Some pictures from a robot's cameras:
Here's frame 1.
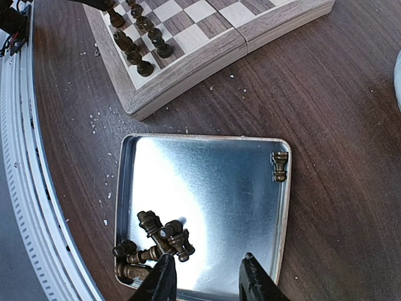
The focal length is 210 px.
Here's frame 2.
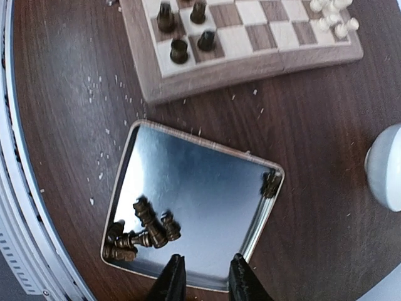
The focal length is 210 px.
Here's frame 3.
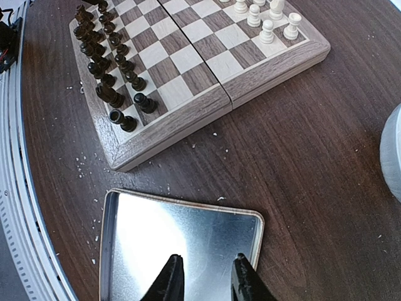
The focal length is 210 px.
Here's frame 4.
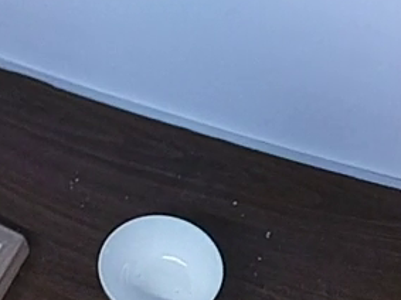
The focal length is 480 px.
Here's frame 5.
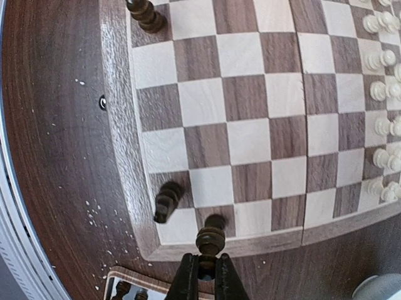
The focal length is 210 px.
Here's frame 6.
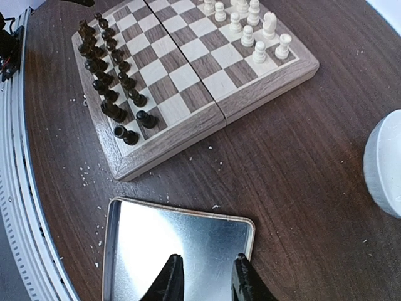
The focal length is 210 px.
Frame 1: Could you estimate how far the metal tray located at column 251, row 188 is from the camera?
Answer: 19.3 centimetres.
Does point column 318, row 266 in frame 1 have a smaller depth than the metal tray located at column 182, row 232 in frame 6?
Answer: Yes.
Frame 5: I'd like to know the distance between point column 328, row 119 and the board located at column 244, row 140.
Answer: 6.8 centimetres.
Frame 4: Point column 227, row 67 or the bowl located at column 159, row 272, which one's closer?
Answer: The bowl located at column 159, row 272.
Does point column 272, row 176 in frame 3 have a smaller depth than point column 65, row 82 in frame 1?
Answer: Yes.
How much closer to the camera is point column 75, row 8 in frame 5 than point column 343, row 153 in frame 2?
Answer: 9.9 centimetres.
